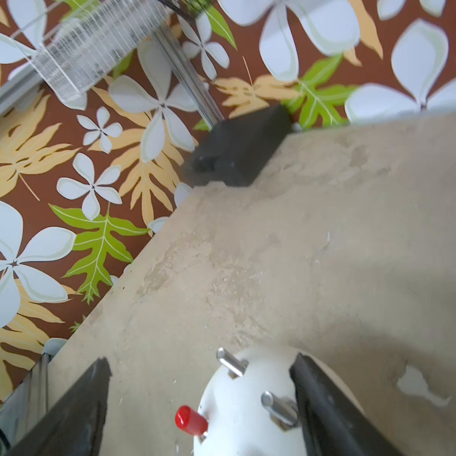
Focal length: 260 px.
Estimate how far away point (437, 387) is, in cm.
19.0
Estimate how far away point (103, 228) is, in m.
0.653
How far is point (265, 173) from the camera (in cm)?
51.8
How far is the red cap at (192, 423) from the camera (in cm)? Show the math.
Physical size: about 2.1 cm
Edge pixels: (176, 412), (204, 432)
Size in pixels = sqrt((204 - 176)^2 + (432 - 412)^2) = 34 px
Depth = focal length * physical size / size in pixels = 260 * 2.1 / 34 = 16.1 cm
